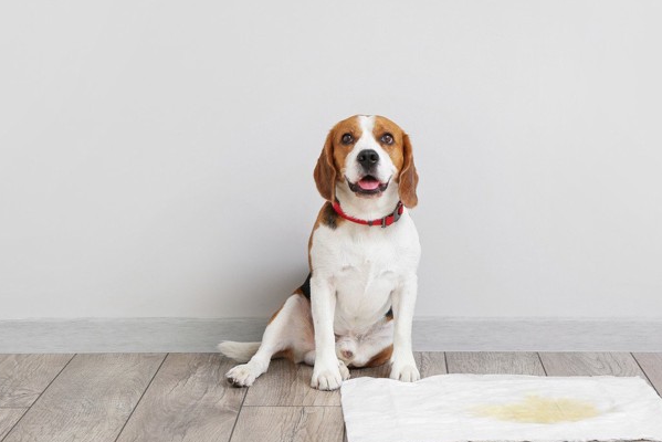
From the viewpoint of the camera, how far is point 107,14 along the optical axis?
3.19 m

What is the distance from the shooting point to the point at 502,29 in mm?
3142

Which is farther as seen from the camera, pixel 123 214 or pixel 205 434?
pixel 123 214

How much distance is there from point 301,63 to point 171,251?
0.79 meters

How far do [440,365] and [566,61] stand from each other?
3.57ft

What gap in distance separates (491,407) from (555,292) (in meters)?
0.72

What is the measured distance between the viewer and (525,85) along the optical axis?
3166mm

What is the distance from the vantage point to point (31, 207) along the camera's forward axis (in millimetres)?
3306

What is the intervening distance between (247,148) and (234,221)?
26 cm

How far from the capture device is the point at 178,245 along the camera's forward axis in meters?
3.31

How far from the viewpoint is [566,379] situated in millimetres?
2942

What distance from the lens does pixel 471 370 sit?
10.1ft

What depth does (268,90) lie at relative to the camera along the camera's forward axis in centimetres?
321

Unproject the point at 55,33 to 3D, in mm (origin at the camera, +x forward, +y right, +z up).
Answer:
(3211, -925, 630)

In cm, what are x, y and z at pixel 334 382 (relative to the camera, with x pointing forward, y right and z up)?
(288, 1, -49)

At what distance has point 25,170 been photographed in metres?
3.29

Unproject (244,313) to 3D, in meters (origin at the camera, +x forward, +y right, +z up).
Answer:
(3.35, -0.30, -0.32)

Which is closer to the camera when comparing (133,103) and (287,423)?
(287,423)

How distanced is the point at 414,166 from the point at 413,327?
59 centimetres

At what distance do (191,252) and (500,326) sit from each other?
3.60 feet
